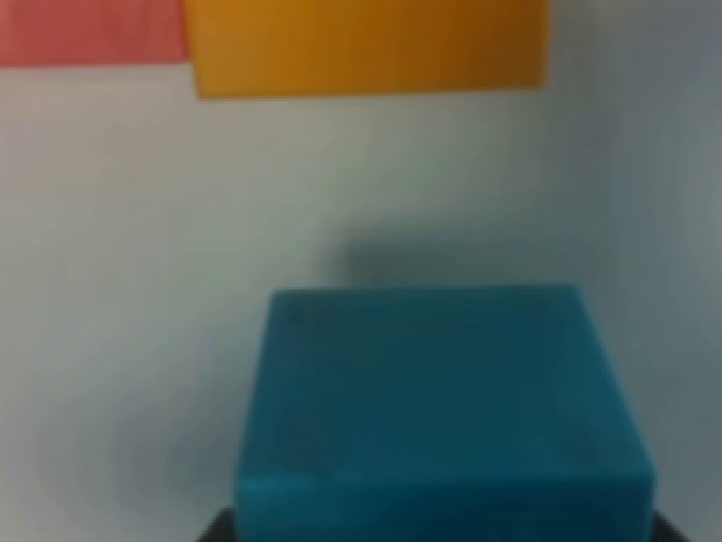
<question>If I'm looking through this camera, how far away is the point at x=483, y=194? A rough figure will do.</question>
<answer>6 in</answer>
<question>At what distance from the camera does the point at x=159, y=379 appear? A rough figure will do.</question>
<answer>6 in</answer>
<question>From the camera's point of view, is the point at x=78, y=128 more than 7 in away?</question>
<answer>No</answer>
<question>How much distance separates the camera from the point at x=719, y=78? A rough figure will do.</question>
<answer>6 in</answer>
